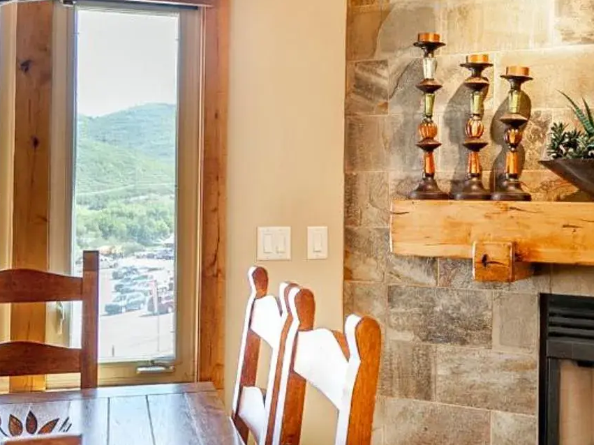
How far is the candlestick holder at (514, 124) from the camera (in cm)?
262.9
